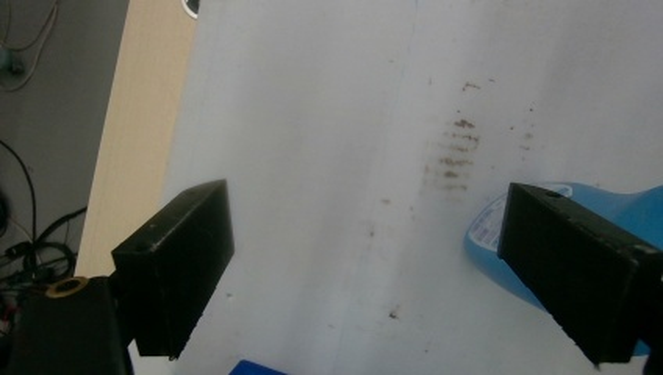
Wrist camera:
Q: Range to pixel (549, 58), in millimetres? Roughly is fine. Tell me briefly.
A: Approximately 284 millimeters.
Q: Which one is farther, camera-wise: pixel (94, 292) or pixel (360, 185)? Tell me briefly.
A: Pixel (360, 185), by depth.
Q: How much distance separates the camera from pixel (36, 269), in millimetres? Roughly is fine. Tell me briefly.
A: 1118 millimeters.
Q: Which is closest to the camera between pixel (441, 244) and pixel (57, 99)? Answer in a sentence.
A: Pixel (441, 244) is closer.
Q: How far back from the lens is pixel (632, 125), in millimetres? Roughly is fine. Tell me briefly.
A: Roughly 277 millimeters from the viewpoint.
Q: what's the real distance pixel (360, 185) to pixel (549, 58)
(in millimetres) Roughly is fine. Tell me briefly.
A: Looks like 192 millimeters.
Q: Could you work out the distance between pixel (57, 99) and pixel (441, 244), in millimetres? Roughly is fine. Tell me briefly.
A: Around 1334 millimeters, point to point.
